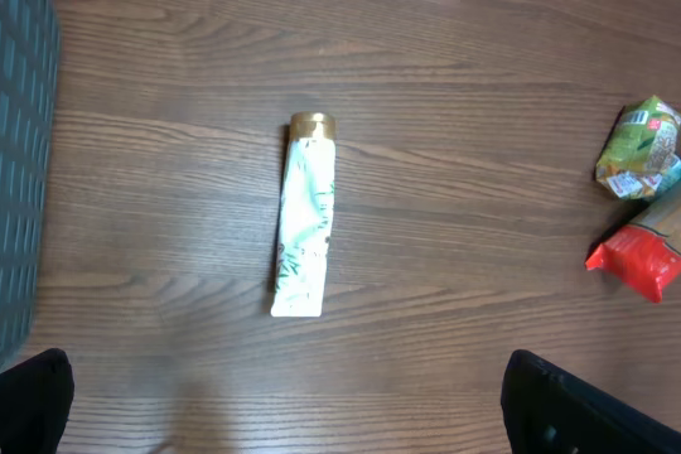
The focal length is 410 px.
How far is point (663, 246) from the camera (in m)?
0.490
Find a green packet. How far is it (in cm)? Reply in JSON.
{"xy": [638, 168], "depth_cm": 51.2}
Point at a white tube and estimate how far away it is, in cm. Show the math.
Location: (308, 189)
Endpoints: (297, 315), (315, 114)
Span in pixels = sqrt((315 - 297)^2 + (315 - 114)^2) = 202 px
True span: about 20.7 cm
Distance from the camera = focal length * true span / span in pixels = 410 * 20.7 / 202 = 42.0 cm
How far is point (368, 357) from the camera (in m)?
0.464
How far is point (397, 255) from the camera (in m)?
0.479
